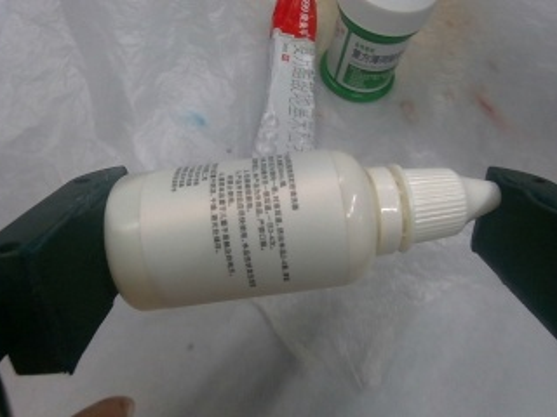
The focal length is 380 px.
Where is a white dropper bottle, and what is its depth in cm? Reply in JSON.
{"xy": [270, 225], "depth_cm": 6.7}
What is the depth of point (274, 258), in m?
0.068
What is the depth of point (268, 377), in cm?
13.7
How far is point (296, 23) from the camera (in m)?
0.184
